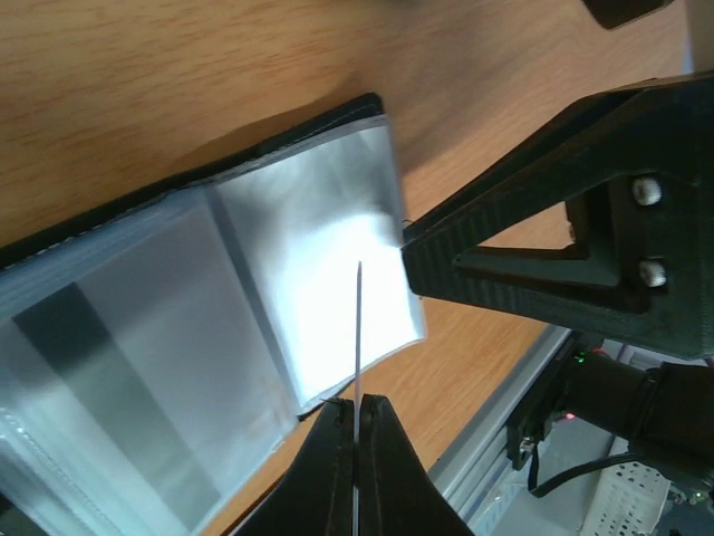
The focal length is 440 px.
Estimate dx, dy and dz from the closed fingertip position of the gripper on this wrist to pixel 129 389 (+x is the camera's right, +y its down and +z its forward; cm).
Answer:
(-5.5, -0.4, 1.0)

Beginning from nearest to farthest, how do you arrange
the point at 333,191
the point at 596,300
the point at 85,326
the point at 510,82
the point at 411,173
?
the point at 85,326
the point at 596,300
the point at 333,191
the point at 411,173
the point at 510,82

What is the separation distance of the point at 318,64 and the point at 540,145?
0.074 m

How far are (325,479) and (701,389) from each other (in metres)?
0.386

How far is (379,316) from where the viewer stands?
0.567 feet

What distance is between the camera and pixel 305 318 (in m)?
0.148

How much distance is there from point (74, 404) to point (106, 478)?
2.4 cm

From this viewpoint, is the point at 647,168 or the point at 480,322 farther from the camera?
the point at 480,322

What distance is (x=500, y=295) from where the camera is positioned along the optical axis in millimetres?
127

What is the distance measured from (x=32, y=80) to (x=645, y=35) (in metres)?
0.424

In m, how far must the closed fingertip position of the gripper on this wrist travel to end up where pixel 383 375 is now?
0.117

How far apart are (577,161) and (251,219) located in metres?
0.086

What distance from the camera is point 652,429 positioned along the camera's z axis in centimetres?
33.5

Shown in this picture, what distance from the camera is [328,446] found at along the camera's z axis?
0.070m

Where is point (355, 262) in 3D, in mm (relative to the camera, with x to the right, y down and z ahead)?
(1, -1, 157)

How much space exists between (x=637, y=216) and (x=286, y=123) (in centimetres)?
10.1

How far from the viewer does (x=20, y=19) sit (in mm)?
86

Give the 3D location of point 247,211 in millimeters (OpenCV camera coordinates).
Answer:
(-30, -15, 123)

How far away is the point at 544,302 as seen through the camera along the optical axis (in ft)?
0.398

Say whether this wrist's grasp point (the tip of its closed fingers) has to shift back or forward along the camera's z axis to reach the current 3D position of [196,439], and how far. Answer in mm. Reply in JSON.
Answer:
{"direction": "forward", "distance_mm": 29}

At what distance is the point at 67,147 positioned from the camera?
97 millimetres

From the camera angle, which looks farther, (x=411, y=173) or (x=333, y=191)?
(x=411, y=173)

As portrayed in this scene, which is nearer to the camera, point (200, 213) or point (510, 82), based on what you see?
point (200, 213)

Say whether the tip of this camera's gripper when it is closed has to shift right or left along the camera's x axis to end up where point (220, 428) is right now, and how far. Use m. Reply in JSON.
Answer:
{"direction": "left", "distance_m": 0.041}

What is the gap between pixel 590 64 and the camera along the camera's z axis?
287mm

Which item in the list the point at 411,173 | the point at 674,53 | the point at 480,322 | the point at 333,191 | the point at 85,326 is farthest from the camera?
the point at 674,53

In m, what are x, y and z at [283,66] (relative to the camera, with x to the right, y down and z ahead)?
(-0.021, -0.059, 0.129)
